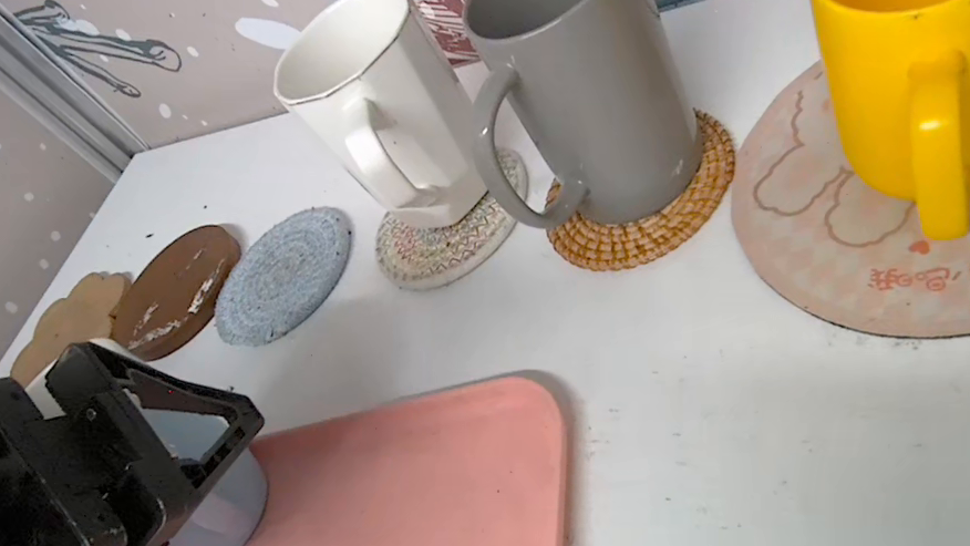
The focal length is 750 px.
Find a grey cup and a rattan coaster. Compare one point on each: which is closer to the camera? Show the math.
Grey cup: pixel (566, 30), depth ≈ 29.9 cm
Rattan coaster: pixel (602, 247), depth ≈ 38.6 cm
Compare the depths: 29.9 < 38.6
Closer to the camera: grey cup
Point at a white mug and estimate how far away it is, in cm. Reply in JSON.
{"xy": [367, 81], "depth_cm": 35.8}
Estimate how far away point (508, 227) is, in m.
0.430
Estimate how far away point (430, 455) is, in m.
0.366
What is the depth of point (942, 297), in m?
0.293
